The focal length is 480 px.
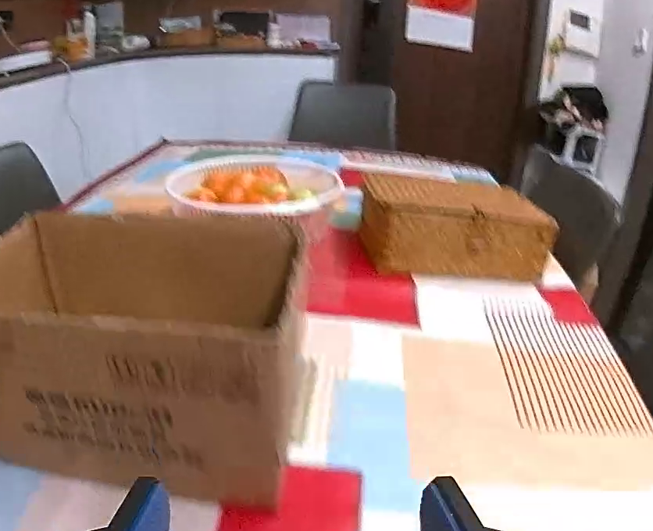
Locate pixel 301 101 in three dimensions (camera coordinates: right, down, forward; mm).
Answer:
(-84, -621, 1746)

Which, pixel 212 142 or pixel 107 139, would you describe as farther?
pixel 107 139

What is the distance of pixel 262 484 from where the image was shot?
0.904ft

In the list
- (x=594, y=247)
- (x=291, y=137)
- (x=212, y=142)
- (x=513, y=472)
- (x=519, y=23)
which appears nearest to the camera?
(x=513, y=472)

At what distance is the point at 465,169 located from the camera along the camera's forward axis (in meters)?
1.189

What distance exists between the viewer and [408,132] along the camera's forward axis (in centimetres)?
246.9

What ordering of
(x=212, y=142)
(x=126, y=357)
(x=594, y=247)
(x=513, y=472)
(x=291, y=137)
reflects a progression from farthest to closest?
(x=291, y=137) > (x=212, y=142) > (x=594, y=247) > (x=513, y=472) > (x=126, y=357)

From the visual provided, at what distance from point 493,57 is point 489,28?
0.157 meters

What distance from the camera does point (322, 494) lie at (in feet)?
1.022

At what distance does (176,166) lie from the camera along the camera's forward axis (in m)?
1.044

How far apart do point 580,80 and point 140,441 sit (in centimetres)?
249.6

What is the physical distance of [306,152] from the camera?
3.861 feet

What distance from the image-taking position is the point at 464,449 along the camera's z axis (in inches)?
14.16

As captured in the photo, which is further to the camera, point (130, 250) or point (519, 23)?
point (519, 23)

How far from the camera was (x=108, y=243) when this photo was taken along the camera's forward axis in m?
0.360

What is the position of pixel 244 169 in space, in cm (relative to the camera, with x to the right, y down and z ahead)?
(-13.9, -16.9, 82.0)

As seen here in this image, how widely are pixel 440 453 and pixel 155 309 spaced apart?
262 mm

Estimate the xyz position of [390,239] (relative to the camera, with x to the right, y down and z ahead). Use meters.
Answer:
(0.080, -0.033, 0.597)

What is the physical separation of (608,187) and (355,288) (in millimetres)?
1817

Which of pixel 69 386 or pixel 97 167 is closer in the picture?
pixel 69 386

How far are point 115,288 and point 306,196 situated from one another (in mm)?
392

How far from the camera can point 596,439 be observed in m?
0.374

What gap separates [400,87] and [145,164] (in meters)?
1.683
